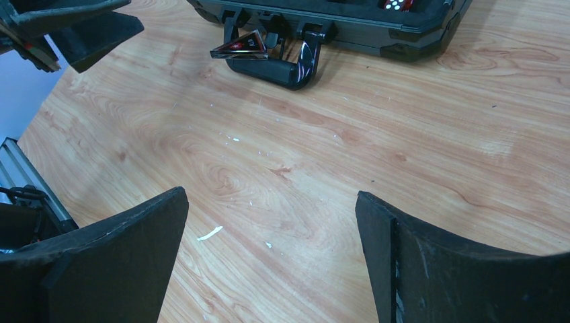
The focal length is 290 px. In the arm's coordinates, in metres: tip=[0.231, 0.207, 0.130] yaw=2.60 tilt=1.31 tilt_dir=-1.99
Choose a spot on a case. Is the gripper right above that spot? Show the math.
Case: at (406, 36)
Spot straight below the gripper: (334, 230)
Gap right in the picture ≈ 0.084 m
Gap up in the picture ≈ 0.136 m
Picture right, in the arm's axes = (cos(yaw), sin(yaw)) = (cos(2.60), sin(2.60)) = (-0.857, 0.516)
Picture up, in the arm's axes = (-sin(yaw), cos(yaw)) = (-0.516, -0.857)
Move = gap right × picture right + gap up × picture up = 0.084 × (-0.857, 0.516) + 0.136 × (-0.516, -0.857) = (-0.142, -0.073) m
Goal = tip + move = (0.231, 0.207) + (-0.142, -0.073) = (0.089, 0.134) m
Length of the move = √((-0.142)² + (-0.073)²) = 0.160 m
Lined up (within 0.02 m)? 0.160 ≥ 0.02, so no
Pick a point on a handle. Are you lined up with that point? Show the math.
Handle: at (288, 74)
Spot straight below the gripper: (334, 230)
Gap right in the picture ≈ -0.028 m
Gap up in the picture ≈ 0.156 m
Picture right, in the arm's axes = (cos(yaw), sin(yaw)) = (cos(2.60), sin(2.60)) = (-0.857, 0.516)
Picture up, in the arm's axes = (-sin(yaw), cos(yaw)) = (-0.516, -0.857)
Move = gap right × picture right + gap up × picture up = -0.028 × (-0.857, 0.516) + 0.156 × (-0.516, -0.857) = (-0.056, -0.148) m
Goal = tip + move = (0.231, 0.207) + (-0.056, -0.148) = (0.175, 0.059) m
Length of the move = √((-0.056)² + (-0.148)²) = 0.158 m
Lined up (within 0.02 m)? 0.158 ≥ 0.02, so no
